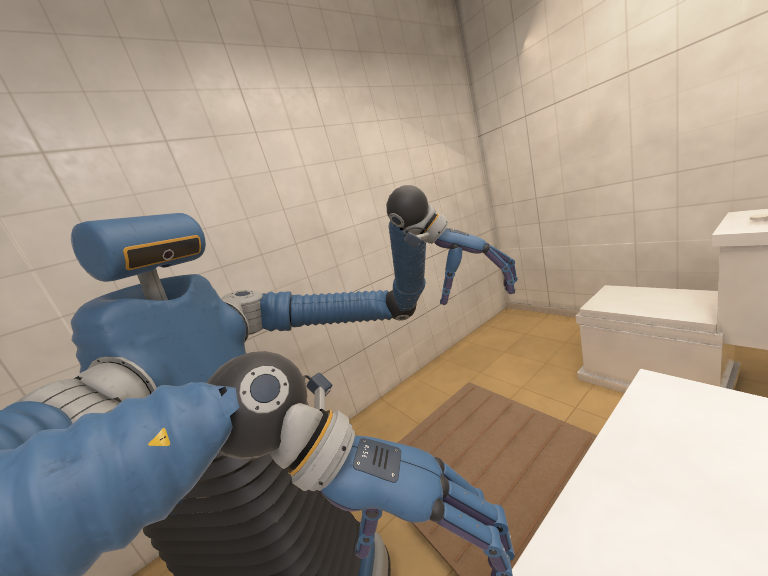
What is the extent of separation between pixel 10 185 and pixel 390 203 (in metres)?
1.466

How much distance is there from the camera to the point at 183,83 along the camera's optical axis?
131.0 centimetres

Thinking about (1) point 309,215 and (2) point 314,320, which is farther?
(1) point 309,215

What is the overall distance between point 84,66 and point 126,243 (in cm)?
120.5

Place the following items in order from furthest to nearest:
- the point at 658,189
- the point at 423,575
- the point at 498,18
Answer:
the point at 498,18 > the point at 658,189 > the point at 423,575

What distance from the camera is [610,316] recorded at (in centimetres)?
148.4

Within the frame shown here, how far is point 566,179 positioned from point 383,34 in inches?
62.57

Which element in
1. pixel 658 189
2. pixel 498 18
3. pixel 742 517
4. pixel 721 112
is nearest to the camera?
pixel 742 517

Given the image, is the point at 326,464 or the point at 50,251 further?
the point at 50,251

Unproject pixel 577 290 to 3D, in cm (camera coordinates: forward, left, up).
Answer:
(229.5, -154.2, -2.0)

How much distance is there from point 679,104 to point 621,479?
2.065 meters

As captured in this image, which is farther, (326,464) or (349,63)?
(349,63)

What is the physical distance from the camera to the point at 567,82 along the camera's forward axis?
186.1cm

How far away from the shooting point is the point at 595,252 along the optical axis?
209.6 cm

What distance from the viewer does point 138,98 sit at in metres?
1.227

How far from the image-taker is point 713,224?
159.4cm

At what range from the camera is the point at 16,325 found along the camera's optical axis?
1.079 meters

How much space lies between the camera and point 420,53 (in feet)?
6.753

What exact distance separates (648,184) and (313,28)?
85.28 inches

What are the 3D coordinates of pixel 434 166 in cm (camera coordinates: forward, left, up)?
(220.8, -38.7, 93.1)

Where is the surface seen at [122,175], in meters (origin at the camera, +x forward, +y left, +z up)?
(1.216, 1.104, 0.475)

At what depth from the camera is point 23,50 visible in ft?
3.423

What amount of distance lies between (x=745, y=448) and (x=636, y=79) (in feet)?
6.711
